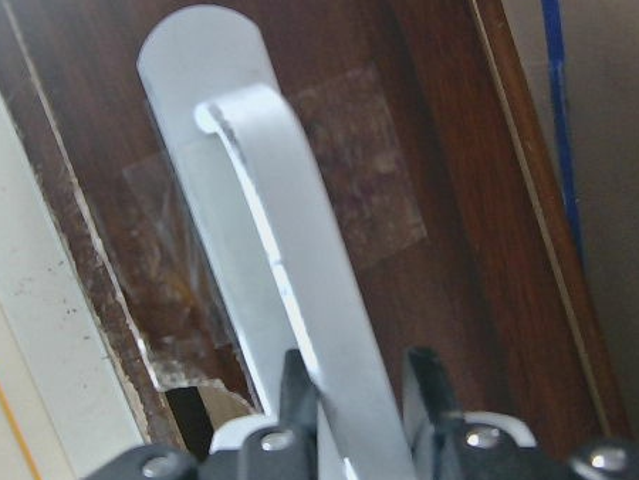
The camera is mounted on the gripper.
camera depth of the long white bar handle at pixel 277,230: 5.3 inches.
the spot at pixel 415,395 to the long white bar handle at pixel 277,230 straight line: 1.7 inches.
camera proximity the spot at pixel 592,364 vs the spot at pixel 415,395: The spot at pixel 415,395.
closest between the spot at pixel 463,206 and the spot at pixel 17,367: The spot at pixel 17,367.
distance from the spot at pixel 592,364 to the spot at pixel 463,206: 3.9 inches.
